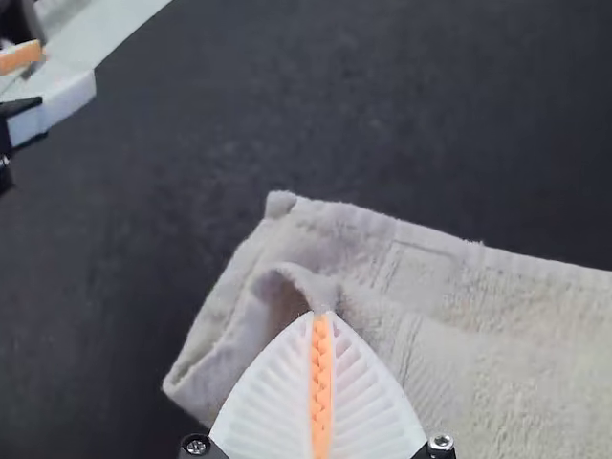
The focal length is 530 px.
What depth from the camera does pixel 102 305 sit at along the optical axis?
293mm

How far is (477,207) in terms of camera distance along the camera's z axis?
0.833 feet

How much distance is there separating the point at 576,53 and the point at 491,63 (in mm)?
65

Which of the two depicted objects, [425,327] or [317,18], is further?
[317,18]

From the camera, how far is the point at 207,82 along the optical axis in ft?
1.256

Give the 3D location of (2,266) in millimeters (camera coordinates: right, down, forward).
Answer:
(-247, 20, 350)

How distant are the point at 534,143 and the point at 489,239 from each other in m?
0.068

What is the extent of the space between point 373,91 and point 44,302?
260mm

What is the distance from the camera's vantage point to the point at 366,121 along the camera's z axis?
0.308 m

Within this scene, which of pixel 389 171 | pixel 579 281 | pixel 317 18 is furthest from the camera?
pixel 317 18

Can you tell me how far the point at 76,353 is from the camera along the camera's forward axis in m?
0.280

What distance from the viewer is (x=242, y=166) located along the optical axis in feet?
1.043

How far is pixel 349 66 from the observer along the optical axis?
0.342 metres

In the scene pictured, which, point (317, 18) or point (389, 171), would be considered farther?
point (317, 18)

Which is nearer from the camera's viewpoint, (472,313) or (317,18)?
(472,313)

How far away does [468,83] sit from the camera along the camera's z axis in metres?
0.302

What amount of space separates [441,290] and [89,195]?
261 mm

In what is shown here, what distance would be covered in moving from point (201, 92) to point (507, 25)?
234mm

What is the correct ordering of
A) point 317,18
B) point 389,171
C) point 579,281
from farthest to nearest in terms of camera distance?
point 317,18 → point 389,171 → point 579,281

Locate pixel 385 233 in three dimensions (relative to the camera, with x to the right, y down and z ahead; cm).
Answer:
(3.4, -0.3, 24.7)

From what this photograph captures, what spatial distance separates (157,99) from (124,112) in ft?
0.105

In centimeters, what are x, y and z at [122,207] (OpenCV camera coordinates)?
(-12.8, -2.3, 33.4)

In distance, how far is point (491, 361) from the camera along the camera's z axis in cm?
20.1
